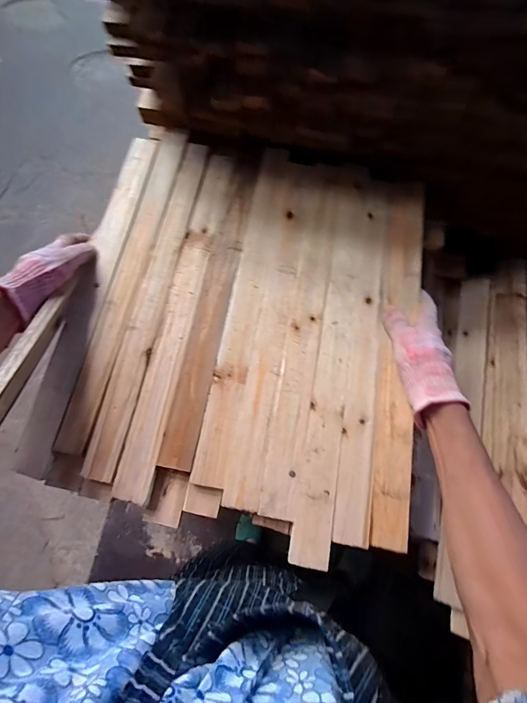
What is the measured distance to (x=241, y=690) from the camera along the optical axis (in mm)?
239

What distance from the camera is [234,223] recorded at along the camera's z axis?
49.5 centimetres

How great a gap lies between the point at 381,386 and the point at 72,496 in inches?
74.86

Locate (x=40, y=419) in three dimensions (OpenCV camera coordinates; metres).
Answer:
(-0.263, 0.079, 0.408)

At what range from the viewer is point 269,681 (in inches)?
10.26

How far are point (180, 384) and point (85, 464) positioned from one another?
13.9cm

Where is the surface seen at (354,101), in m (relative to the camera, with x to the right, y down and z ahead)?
(0.120, -0.333, 0.451)

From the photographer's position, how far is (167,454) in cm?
41.0

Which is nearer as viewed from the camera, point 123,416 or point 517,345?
point 123,416

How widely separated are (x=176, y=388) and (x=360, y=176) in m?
0.41

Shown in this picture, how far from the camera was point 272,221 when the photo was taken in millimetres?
496

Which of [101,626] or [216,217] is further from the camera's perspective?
[216,217]

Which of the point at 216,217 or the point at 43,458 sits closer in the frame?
the point at 43,458

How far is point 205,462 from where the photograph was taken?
0.41 meters

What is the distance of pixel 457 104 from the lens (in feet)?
1.42

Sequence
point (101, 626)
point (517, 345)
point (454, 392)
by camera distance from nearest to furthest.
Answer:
point (101, 626) → point (454, 392) → point (517, 345)

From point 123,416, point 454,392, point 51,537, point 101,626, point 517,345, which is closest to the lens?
point 101,626

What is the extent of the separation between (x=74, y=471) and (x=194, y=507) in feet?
0.48

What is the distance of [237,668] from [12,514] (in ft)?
6.73

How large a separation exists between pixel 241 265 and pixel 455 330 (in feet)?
1.22

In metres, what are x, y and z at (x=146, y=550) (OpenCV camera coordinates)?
(-0.404, 0.682, 1.220)

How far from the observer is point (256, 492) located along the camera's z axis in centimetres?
40.4

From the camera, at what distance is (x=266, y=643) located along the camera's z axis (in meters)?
0.29
